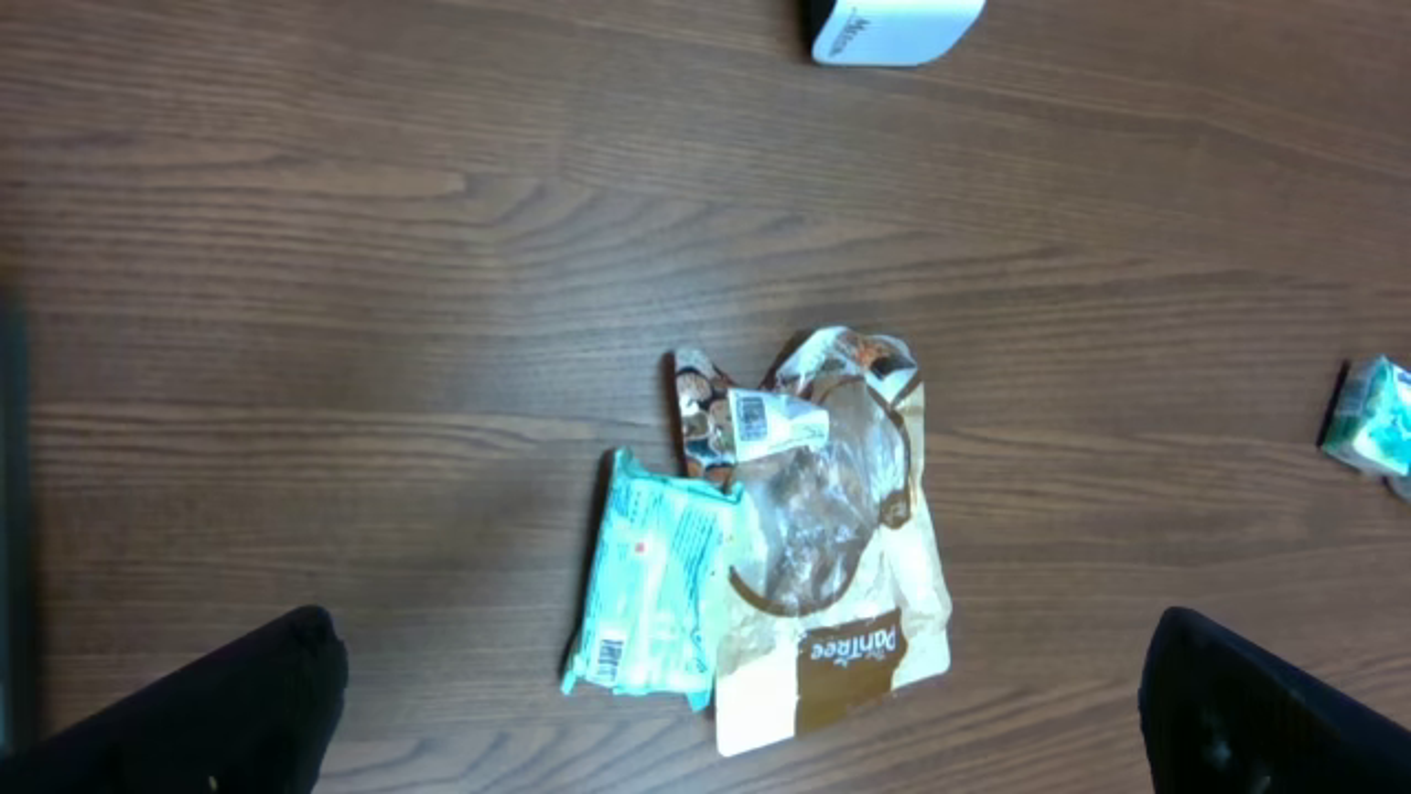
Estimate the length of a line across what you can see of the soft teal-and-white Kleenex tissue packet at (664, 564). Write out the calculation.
Physical span ≈ 11.3 cm
Endpoints: (635, 693), (684, 478)
Apparent span = √((684 - 635)² + (693 - 478)²) = 221 px
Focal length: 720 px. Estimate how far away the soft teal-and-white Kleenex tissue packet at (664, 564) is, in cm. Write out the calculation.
Depth = focal length × physical span / apparent span = 720 × 11.3 / 221 = 36.8 cm
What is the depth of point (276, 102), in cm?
34.1
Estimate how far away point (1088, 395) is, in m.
0.47
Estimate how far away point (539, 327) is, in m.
0.37
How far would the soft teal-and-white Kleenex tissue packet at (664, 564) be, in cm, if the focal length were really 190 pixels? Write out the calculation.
Depth = focal length × physical span / apparent span = 190 × 11.3 / 221 = 9.7 cm
